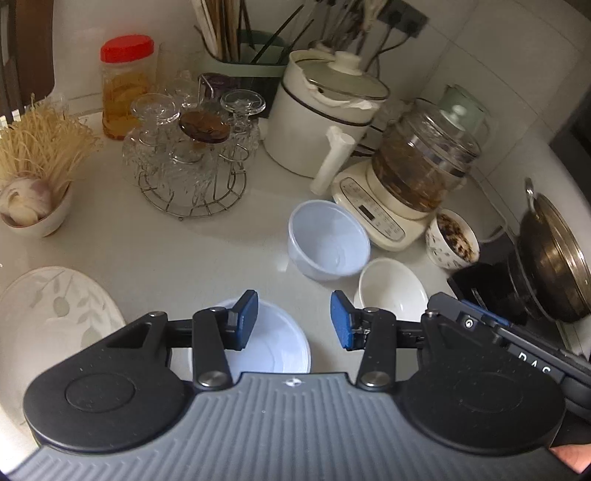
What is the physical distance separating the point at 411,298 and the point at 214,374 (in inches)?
14.60

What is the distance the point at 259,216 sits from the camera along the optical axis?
0.402 metres

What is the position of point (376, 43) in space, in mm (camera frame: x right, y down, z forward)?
(223, -511, 601)

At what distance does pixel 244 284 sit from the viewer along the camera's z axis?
0.334m

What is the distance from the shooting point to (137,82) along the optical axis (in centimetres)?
34.3

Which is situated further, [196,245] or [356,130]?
[356,130]

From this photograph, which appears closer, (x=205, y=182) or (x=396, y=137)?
(x=205, y=182)

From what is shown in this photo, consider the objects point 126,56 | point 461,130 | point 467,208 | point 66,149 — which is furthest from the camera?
point 467,208

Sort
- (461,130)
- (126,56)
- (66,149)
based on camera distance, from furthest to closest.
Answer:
(461,130), (126,56), (66,149)

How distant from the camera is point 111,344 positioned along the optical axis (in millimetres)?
66

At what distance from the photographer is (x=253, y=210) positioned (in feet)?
1.328

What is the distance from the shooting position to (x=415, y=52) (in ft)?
2.245

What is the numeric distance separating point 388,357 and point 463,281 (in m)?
0.504

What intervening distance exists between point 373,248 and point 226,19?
456 millimetres

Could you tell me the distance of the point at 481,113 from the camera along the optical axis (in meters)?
0.565

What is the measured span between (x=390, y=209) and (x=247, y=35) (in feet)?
1.333

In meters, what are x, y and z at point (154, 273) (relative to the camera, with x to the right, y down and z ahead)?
(-0.166, 0.050, 0.298)

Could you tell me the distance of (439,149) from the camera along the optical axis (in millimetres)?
362

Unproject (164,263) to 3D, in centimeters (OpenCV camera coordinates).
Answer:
(-15.8, 3.9, 30.9)

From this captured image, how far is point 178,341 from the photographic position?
0.294 feet

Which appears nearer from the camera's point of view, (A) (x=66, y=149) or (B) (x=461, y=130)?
(A) (x=66, y=149)

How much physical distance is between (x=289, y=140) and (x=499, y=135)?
0.758 metres

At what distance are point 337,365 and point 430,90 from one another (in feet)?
3.252
